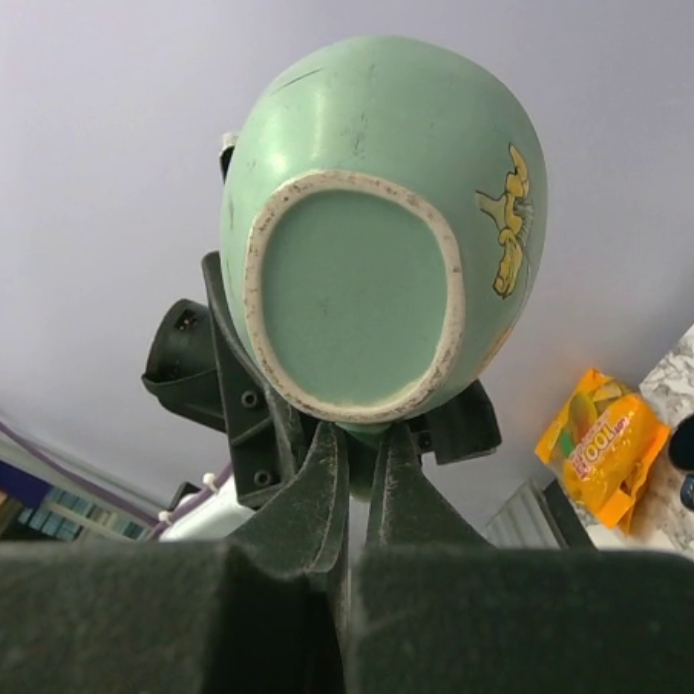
Operator: Range to the mint-green mug at (383, 202)? Roughly is fine.
Robot: 10 cm from the camera.
Operator: Judging by the image, how wide do you think the mint-green mug at (383, 202) is? Roughly is fine.
Robot: It's about 6 cm across.
